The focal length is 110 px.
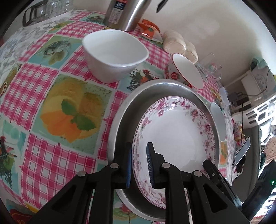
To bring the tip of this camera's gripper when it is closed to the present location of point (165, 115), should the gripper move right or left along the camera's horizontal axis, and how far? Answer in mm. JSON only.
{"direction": "right", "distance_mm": 46}

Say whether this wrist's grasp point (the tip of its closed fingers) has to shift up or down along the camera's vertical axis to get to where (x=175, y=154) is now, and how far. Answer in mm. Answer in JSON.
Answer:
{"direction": "down", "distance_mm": 28}

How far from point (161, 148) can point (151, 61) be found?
0.228m

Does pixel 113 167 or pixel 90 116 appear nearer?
pixel 113 167

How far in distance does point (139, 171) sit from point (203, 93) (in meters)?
0.358

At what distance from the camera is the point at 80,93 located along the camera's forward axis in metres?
0.156

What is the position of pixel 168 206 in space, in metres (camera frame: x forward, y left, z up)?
(0.041, -0.017, -0.048)

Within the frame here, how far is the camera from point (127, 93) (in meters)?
0.195

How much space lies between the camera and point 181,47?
0.916 feet

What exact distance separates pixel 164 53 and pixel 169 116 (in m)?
0.262

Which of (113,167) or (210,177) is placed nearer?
(113,167)

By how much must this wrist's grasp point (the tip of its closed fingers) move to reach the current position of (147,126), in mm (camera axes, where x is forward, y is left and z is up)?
(15, -14, 24)

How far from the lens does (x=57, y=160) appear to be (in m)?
0.110

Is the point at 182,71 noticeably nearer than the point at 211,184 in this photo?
No

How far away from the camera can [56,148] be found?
0.378ft

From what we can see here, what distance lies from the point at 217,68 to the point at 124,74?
15.79 inches

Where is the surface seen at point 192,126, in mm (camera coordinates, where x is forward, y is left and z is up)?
(188, -107, -15)

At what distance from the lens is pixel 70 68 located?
0.522 feet

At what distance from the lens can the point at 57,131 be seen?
12.3cm

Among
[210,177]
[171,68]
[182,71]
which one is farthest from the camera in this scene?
[182,71]

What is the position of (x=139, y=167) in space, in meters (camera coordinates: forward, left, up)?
(0.123, -0.003, -0.061)

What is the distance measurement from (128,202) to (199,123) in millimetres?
185

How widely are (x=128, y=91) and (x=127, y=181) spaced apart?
162 mm

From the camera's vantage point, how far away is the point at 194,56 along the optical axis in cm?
29.5

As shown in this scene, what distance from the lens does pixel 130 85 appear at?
0.670 ft

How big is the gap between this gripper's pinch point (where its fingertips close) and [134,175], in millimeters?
39

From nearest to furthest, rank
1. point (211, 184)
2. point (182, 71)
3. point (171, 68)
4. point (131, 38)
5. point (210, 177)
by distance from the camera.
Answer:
point (211, 184)
point (210, 177)
point (131, 38)
point (171, 68)
point (182, 71)
